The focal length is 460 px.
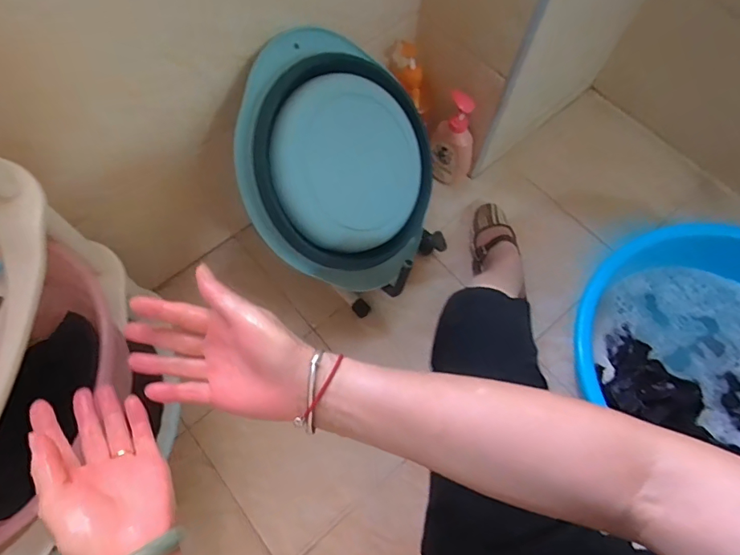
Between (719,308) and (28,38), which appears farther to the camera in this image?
(719,308)

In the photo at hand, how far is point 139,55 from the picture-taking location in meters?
0.601

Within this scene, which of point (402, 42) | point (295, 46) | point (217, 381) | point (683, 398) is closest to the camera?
point (217, 381)

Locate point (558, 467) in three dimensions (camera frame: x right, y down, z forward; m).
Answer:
(0.111, 0.113, 0.283)

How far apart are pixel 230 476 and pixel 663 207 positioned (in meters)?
1.114

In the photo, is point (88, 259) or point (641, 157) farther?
point (641, 157)

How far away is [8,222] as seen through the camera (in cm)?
43.3

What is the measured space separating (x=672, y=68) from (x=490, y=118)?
2.029ft

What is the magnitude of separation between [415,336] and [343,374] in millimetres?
605

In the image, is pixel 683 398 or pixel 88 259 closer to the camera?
pixel 88 259

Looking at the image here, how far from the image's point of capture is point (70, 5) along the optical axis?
0.523 metres

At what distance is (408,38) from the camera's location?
89.8 centimetres

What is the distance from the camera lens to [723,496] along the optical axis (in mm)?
251

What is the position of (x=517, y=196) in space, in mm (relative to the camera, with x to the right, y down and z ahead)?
(316, -176, 1028)

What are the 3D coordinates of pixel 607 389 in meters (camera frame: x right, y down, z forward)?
(0.388, 0.185, 0.789)

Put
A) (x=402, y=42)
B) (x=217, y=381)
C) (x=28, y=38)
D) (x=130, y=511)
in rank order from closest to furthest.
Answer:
(x=130, y=511), (x=217, y=381), (x=28, y=38), (x=402, y=42)

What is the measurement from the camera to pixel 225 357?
0.367m

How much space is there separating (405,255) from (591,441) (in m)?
0.594

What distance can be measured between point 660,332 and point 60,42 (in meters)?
1.052

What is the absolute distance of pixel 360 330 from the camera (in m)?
0.941

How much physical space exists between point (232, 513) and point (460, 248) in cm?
67.4

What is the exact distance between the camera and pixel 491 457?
29.7cm

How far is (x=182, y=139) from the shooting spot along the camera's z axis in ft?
2.347
